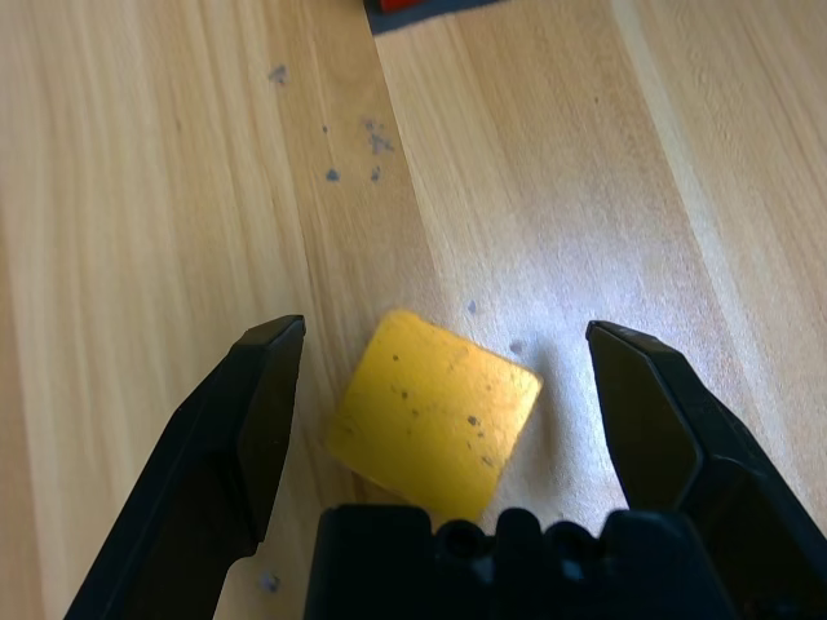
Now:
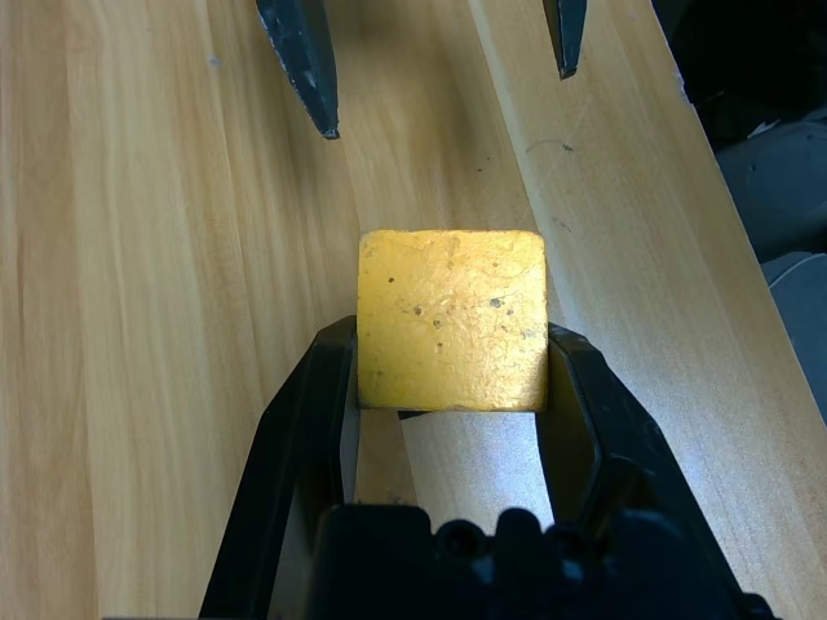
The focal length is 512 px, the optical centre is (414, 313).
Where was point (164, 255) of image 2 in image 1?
out of view
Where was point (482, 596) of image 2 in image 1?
on the gripper
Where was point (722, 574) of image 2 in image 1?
on the gripper
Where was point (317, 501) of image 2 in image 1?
on the gripper
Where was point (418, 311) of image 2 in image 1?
moved
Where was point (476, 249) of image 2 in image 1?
moved
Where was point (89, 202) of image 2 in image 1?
out of view
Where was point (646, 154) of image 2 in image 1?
out of view
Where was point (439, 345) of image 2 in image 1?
moved
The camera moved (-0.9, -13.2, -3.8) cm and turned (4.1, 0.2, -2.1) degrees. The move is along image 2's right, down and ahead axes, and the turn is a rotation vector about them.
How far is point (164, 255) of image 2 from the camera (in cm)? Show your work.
Match in image 1: out of view, so can't triangulate
Estimated depth ~ 25.1 cm
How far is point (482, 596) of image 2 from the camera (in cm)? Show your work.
Match in image 1: it moves with the camera, so can't triangulate
Estimated depth ~ 5.4 cm
